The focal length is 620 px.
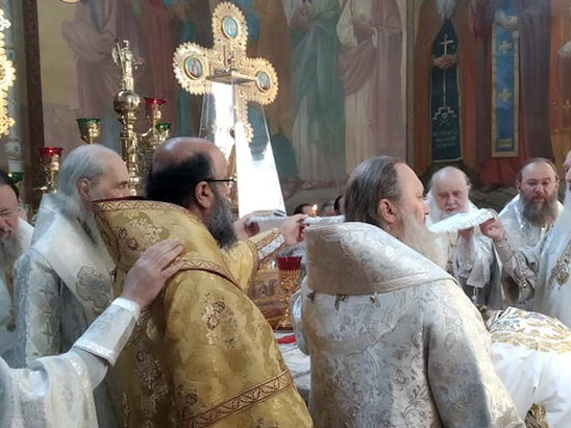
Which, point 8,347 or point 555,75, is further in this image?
point 555,75

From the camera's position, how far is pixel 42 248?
1985mm

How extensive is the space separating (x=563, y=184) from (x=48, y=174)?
701 cm

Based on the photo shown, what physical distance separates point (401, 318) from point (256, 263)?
86 centimetres

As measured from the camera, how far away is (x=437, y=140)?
1051 centimetres

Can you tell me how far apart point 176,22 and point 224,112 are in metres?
3.24

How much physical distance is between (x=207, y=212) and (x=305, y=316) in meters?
0.43

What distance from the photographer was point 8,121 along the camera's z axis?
537 cm

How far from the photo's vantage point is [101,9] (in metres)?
6.70

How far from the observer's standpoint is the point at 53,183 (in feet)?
13.9

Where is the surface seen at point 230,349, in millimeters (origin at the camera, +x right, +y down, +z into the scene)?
(-123, 305, 1392)

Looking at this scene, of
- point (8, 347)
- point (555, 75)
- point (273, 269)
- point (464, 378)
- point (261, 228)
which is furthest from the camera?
point (555, 75)

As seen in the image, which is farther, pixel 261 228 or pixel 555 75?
pixel 555 75

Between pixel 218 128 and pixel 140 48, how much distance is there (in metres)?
2.83

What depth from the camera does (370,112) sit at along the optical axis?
10332 mm

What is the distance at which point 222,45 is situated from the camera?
479 cm

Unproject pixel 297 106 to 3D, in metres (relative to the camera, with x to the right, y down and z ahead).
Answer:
(0.19, -1.65, 9.44)

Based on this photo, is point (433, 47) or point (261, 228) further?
point (433, 47)

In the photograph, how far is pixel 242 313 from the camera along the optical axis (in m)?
1.42

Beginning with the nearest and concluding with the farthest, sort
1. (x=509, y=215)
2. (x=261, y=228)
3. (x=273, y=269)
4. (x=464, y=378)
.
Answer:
(x=464, y=378)
(x=261, y=228)
(x=273, y=269)
(x=509, y=215)

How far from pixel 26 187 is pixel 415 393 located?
211 inches

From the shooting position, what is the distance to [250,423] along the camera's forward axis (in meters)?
1.37

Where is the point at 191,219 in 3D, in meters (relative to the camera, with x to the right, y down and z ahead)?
(-0.24, 0.01, 1.56)
